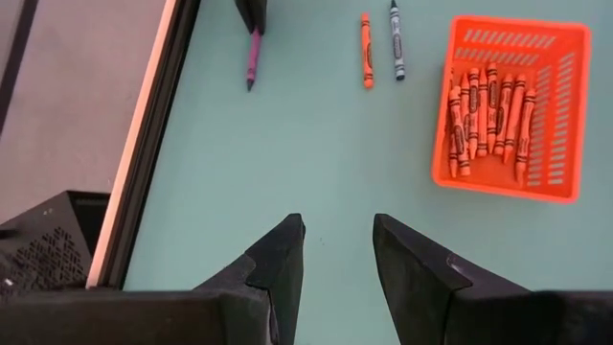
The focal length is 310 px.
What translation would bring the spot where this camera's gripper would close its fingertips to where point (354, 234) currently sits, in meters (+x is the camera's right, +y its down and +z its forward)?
(0.036, 0.041, 0.204)

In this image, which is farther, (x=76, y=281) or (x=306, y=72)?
(x=76, y=281)

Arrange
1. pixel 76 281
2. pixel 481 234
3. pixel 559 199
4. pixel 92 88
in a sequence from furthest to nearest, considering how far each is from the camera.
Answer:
pixel 92 88 > pixel 76 281 > pixel 481 234 > pixel 559 199

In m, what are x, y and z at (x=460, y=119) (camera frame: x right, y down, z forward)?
(0.147, -0.054, 0.301)

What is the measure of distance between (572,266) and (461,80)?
0.206 metres

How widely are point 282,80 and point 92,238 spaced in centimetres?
61.0

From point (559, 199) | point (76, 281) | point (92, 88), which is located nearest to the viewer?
point (559, 199)

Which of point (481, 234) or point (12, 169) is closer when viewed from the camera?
point (481, 234)

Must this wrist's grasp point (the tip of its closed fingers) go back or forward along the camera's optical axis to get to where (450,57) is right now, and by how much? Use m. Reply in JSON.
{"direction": "forward", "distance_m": 0.157}

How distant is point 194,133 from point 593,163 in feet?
1.331

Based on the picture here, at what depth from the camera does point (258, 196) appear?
0.328 metres

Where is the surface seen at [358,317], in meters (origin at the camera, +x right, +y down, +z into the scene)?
(0.049, 0.141, 0.304)

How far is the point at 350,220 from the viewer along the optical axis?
0.315m

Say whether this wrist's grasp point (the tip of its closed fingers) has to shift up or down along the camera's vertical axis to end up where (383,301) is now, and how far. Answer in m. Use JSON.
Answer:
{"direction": "down", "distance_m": 0.105}

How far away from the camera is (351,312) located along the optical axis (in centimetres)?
30.6

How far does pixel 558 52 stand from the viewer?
0.279 m

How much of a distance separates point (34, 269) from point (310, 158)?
0.735 metres

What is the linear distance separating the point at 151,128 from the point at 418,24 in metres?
0.310

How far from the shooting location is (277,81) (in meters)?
0.340

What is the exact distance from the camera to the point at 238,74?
1.135 ft

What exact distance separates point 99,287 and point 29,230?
0.553 meters

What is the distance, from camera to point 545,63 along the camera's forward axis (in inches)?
11.60

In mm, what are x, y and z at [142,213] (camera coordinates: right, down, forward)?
(-183, 42, 339)

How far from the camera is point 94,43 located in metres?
1.161

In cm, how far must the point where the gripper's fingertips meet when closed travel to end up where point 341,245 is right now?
21.2

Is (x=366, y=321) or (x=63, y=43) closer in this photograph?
(x=366, y=321)

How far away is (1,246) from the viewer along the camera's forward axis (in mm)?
690
